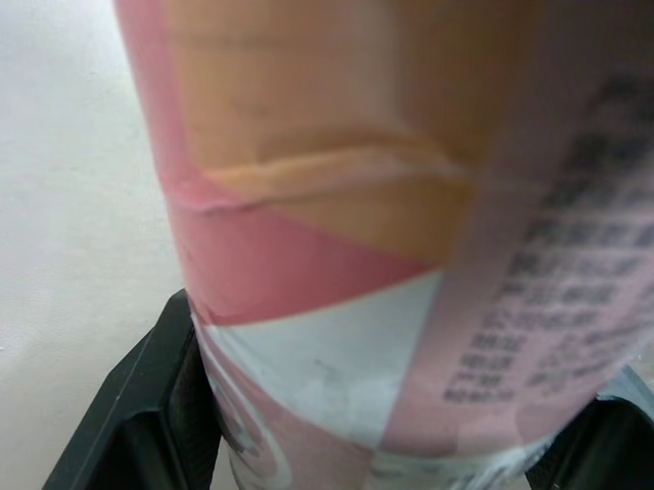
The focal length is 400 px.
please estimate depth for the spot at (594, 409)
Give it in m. 0.061 m
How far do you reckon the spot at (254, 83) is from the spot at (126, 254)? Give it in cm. 8.0 cm
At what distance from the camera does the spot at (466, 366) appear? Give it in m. 0.054 m
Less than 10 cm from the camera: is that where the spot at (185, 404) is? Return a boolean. True
